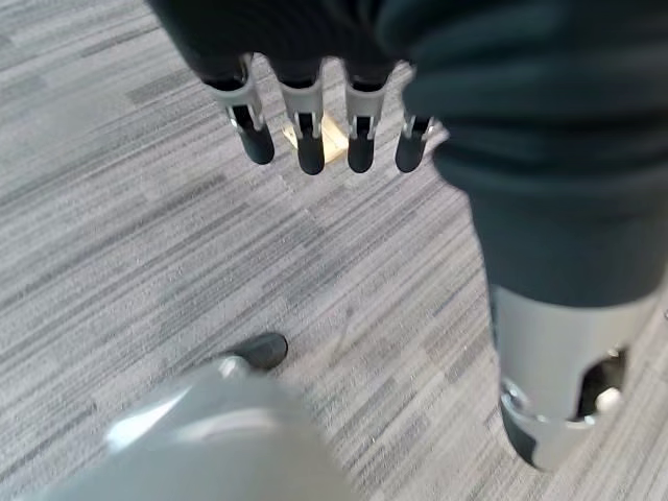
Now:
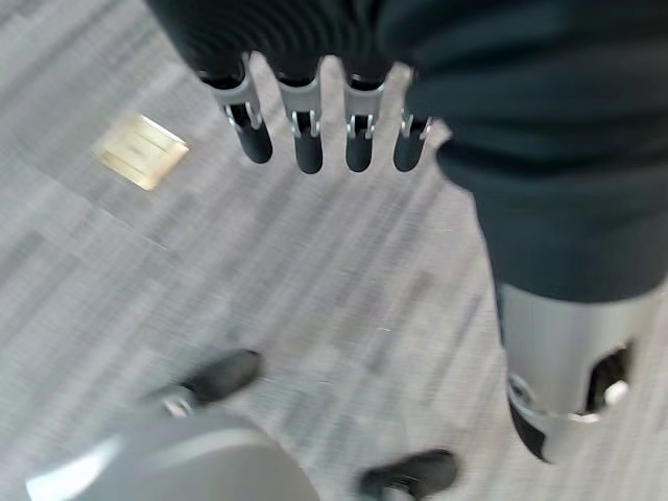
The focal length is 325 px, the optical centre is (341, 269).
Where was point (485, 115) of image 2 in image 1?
on the gripper
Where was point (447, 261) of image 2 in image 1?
hidden
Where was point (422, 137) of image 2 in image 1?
on the gripper
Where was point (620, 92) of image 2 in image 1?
on the gripper
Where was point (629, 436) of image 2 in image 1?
out of view
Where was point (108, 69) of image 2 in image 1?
hidden
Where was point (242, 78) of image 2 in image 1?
on the gripper
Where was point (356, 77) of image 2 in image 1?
on the gripper
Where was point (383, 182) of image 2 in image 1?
hidden
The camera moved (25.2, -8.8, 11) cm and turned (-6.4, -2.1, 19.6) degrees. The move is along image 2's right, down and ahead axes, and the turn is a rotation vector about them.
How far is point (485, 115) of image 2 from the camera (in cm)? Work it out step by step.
Same point in image 1: it moves with the camera, so can't triangulate
Estimated depth ≈ 6.2 cm
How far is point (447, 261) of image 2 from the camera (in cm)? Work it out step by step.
Same point in image 1: hidden, so can't triangulate
Estimated depth ≈ 66.0 cm
